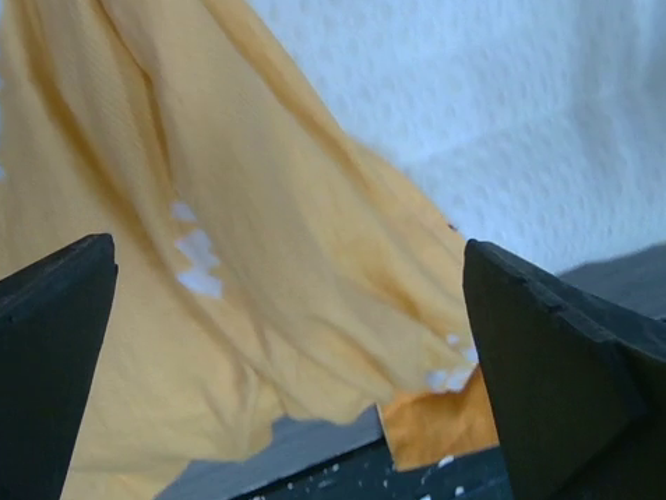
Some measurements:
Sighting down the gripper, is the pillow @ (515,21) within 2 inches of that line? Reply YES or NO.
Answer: NO
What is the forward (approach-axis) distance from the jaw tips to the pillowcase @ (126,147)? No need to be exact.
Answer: 0.10 metres from the fingertips.
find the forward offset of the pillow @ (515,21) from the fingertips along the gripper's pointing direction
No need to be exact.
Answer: Something like 0.20 metres.
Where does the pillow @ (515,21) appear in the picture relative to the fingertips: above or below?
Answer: The pillow @ (515,21) appears above the fingertips in the picture.
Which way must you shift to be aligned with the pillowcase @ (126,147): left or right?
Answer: I'd say left.
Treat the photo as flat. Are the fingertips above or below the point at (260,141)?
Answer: In the photo, the fingertips are below the point at (260,141).
